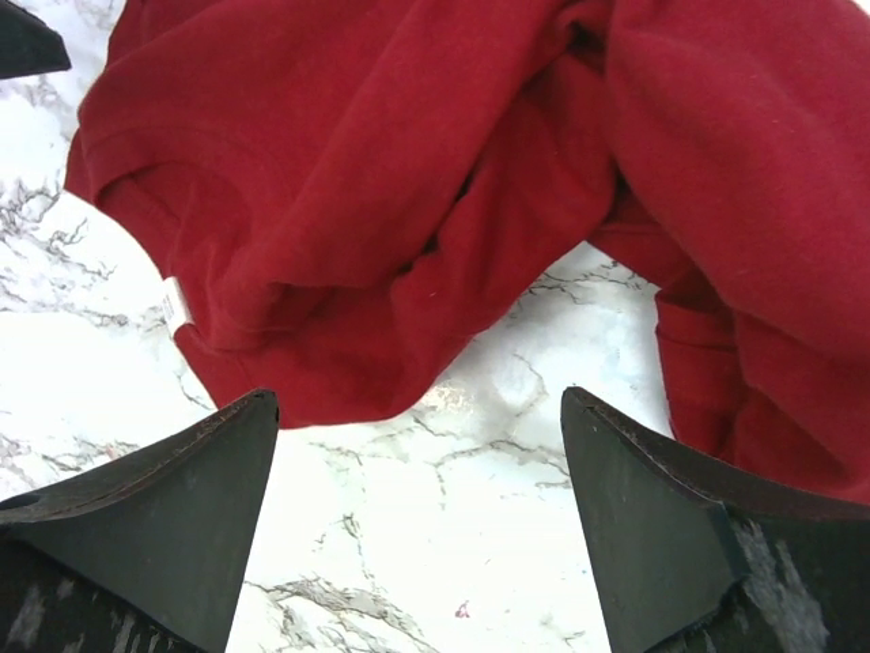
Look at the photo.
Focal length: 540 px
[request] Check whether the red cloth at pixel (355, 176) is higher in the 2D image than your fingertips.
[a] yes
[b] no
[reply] [a] yes
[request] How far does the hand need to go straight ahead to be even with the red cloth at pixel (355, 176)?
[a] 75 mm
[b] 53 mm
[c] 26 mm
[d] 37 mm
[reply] [a] 75 mm
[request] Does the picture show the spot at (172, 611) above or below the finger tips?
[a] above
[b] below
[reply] [b] below
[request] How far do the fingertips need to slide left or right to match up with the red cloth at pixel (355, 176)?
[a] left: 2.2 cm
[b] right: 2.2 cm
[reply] [a] left: 2.2 cm
